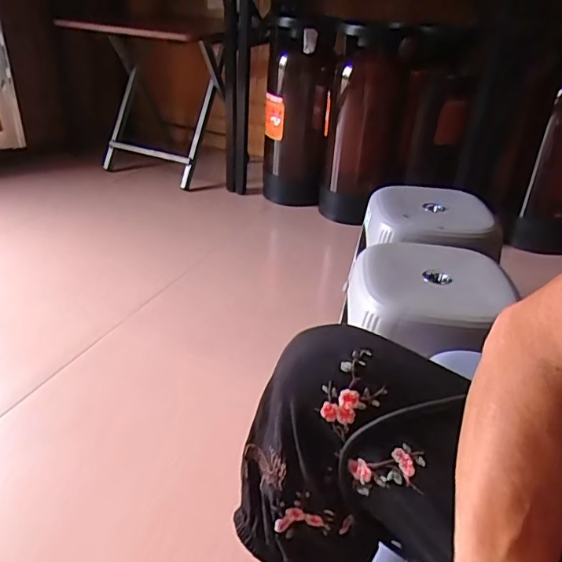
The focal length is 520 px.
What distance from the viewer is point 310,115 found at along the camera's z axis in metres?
1.795

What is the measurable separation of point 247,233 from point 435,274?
1.044 metres

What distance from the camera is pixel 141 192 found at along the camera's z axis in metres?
1.972

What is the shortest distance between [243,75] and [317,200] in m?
0.526

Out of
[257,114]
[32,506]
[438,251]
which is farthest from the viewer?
[257,114]

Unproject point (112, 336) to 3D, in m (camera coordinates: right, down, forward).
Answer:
(-0.338, 0.110, 1.044)

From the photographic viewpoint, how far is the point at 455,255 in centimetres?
92.0

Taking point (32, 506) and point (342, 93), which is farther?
point (342, 93)

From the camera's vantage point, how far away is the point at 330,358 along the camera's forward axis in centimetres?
37.0

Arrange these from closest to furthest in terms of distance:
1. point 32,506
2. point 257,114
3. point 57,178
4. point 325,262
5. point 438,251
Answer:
point 32,506 → point 438,251 → point 325,262 → point 57,178 → point 257,114

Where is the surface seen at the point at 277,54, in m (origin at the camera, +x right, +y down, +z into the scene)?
(-0.011, -0.767, 1.756)

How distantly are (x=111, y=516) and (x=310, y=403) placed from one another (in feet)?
1.892

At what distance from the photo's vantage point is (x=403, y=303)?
790 mm

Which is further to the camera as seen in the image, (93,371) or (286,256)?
(286,256)

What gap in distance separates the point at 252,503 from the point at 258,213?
1.519m

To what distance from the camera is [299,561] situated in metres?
0.439

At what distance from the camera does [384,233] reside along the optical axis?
1.044 m

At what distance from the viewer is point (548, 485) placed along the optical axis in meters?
0.265

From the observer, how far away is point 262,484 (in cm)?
42.3

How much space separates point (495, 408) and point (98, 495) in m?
0.713

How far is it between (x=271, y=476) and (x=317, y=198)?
1.545 metres

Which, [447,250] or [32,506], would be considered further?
[447,250]

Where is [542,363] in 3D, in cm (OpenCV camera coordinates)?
(14.2, 4.5, 28.3)
